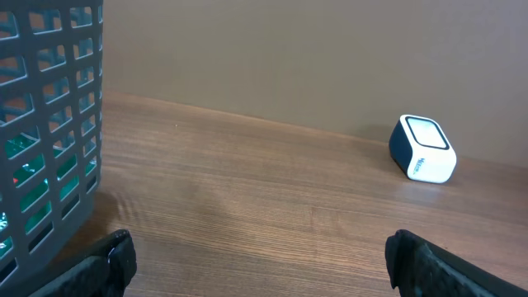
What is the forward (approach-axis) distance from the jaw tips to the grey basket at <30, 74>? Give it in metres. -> 0.095 metres forward.
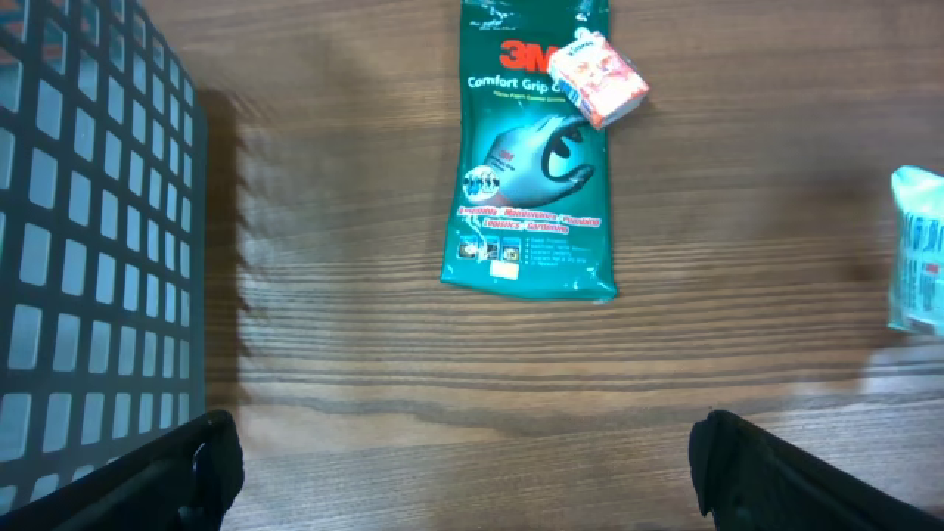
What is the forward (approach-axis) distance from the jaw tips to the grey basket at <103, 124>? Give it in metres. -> 0.201 metres forward.
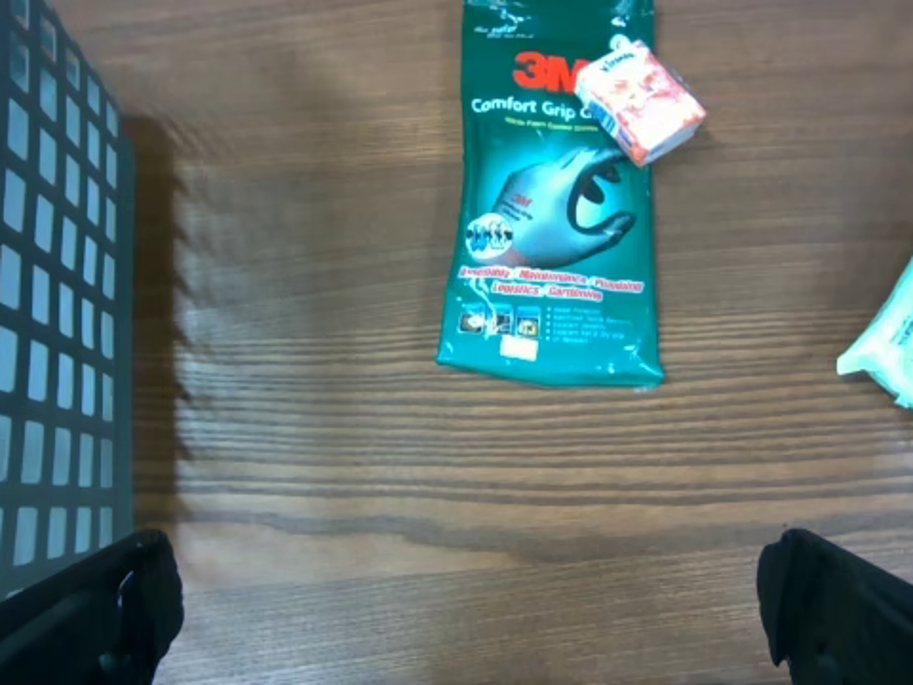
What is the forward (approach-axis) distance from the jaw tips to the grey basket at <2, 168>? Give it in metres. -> 0.198 metres forward.
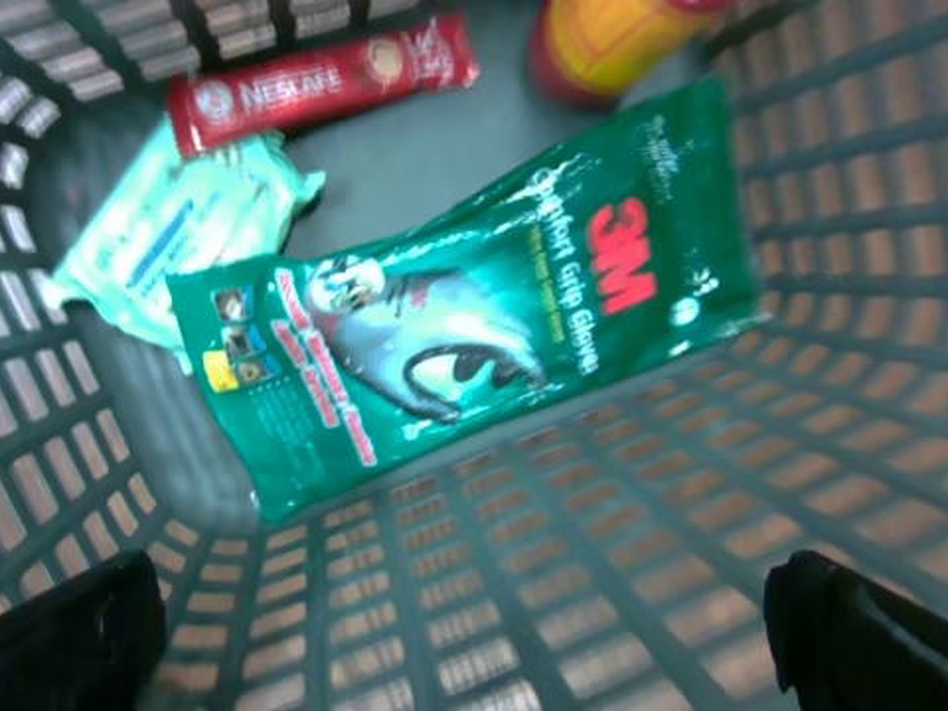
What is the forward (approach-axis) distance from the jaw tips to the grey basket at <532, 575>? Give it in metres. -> 0.110 metres forward.
